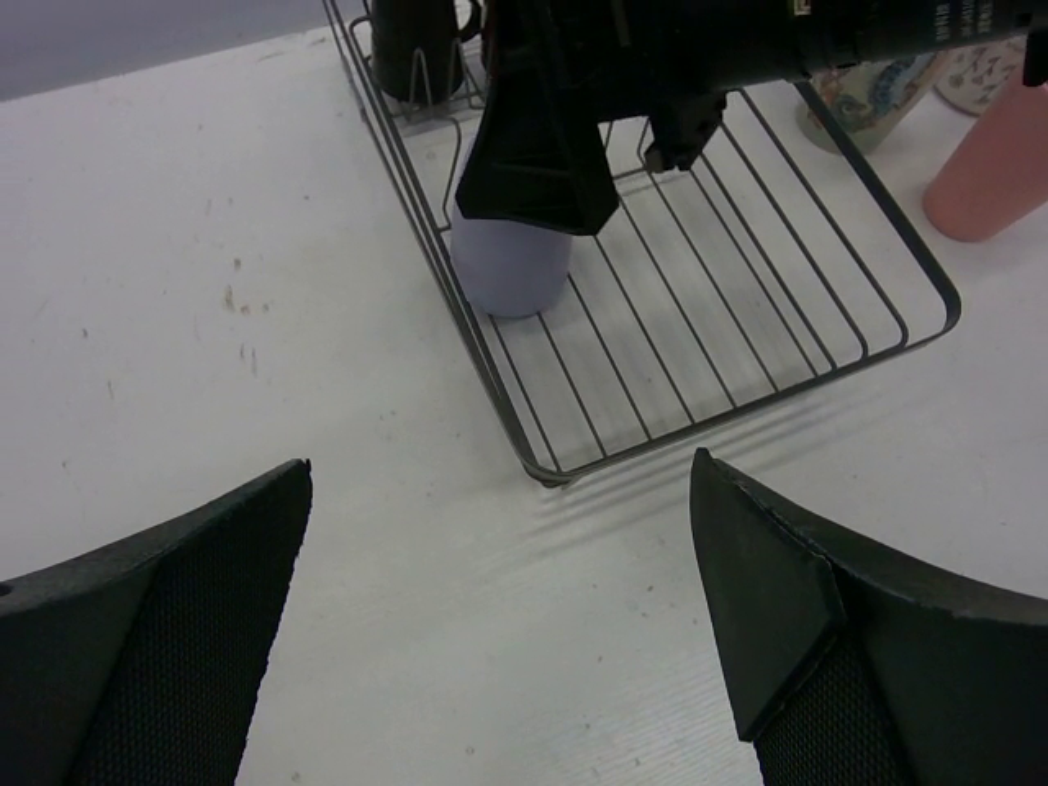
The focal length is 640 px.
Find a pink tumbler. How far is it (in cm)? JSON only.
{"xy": [991, 184], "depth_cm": 43.3}
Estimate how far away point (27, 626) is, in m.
0.071
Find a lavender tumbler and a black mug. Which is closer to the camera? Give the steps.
Lavender tumbler: at (511, 266), depth ~ 36.2 cm
Black mug: at (416, 36), depth ~ 42.7 cm
Comparison: 36.2 < 42.7
Closer: lavender tumbler
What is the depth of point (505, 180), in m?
0.255
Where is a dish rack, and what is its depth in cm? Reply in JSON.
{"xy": [726, 295], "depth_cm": 45.3}
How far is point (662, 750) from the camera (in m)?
0.348
